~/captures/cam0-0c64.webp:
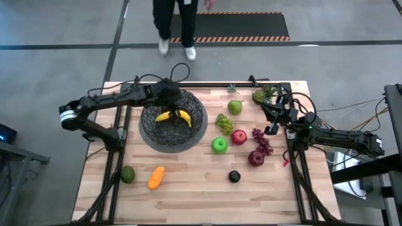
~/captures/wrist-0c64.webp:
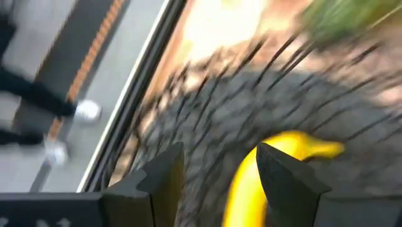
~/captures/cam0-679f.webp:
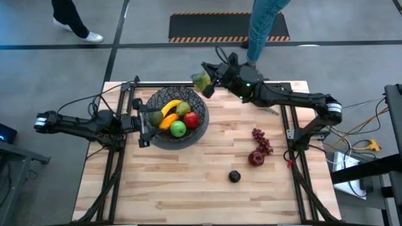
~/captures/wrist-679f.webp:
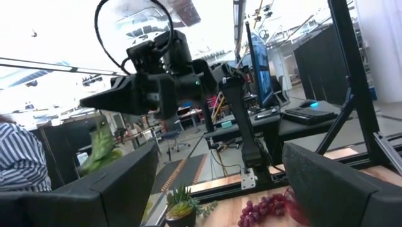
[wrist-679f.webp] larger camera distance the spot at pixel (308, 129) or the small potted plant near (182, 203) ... The spot at pixel (308, 129).
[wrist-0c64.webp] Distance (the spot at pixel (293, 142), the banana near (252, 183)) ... 6 cm.
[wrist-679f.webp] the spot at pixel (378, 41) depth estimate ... 348 cm.
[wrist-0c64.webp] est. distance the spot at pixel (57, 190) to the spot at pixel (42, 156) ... 26 cm.
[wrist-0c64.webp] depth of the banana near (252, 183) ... 19 cm.
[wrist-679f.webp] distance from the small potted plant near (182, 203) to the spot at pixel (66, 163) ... 410 cm.
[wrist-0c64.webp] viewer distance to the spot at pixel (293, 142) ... 20 cm.
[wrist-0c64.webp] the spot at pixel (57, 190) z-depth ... 125 cm.
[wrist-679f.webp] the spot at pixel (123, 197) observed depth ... 7 cm.
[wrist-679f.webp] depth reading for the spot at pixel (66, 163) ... 382 cm.
